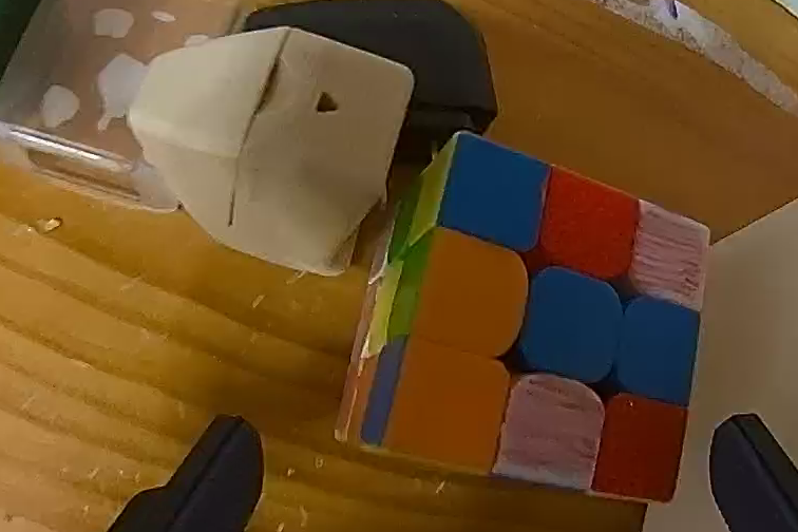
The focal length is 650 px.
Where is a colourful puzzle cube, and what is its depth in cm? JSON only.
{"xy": [528, 331], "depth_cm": 10.4}
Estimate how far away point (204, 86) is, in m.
0.094
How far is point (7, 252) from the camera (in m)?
0.123
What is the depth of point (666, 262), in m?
0.117
